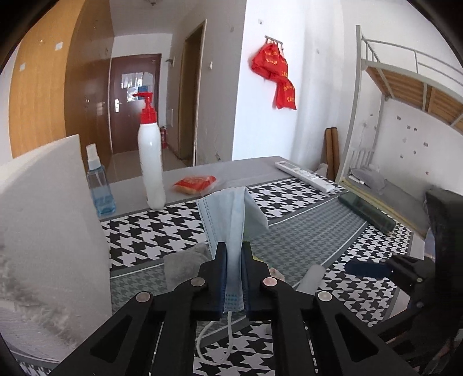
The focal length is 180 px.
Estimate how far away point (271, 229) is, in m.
0.272
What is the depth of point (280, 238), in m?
0.254
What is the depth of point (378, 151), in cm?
154.2
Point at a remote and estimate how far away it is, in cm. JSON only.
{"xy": [303, 173], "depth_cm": 44.5}
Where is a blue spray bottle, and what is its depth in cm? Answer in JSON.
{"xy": [98, 188], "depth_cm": 24.0}
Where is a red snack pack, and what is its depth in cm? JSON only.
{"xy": [195, 183], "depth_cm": 34.0}
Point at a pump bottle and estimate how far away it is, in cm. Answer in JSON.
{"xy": [150, 162], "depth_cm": 24.9}
